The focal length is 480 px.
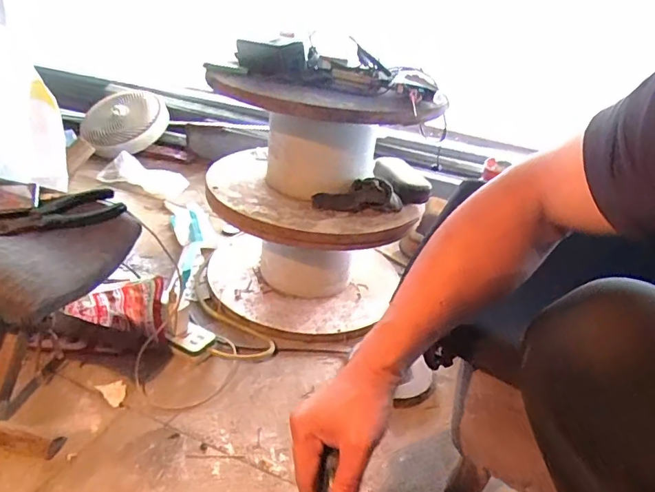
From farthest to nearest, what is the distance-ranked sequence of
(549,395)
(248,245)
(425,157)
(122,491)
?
(425,157) → (248,245) → (122,491) → (549,395)

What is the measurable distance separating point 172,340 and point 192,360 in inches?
1.94

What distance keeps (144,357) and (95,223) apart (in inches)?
10.82

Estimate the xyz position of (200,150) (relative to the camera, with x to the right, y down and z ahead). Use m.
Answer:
(-0.403, -0.303, 1.522)

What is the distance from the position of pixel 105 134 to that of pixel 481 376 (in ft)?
4.26

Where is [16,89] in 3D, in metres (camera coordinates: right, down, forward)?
(-0.538, -0.269, 0.828)

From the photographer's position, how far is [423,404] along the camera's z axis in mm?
767

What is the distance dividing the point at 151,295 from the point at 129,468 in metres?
0.27

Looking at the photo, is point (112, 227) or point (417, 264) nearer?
point (417, 264)

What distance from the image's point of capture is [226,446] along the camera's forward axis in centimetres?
66.1

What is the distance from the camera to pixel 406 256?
114.7 cm

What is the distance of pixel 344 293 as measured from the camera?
973 mm

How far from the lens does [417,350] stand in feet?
1.46

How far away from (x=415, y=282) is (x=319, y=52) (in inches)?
20.53

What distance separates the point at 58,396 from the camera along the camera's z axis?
695 mm

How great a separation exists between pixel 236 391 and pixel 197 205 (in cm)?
63.8

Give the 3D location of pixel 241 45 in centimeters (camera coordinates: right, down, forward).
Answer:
(-13.0, -30.4, 72.6)

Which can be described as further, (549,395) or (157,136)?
(157,136)

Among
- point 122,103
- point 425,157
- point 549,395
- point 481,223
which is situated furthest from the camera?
point 122,103

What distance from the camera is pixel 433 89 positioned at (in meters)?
0.72

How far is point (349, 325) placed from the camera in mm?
892

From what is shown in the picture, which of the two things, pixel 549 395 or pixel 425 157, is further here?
pixel 425 157

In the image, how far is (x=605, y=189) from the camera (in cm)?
33.6
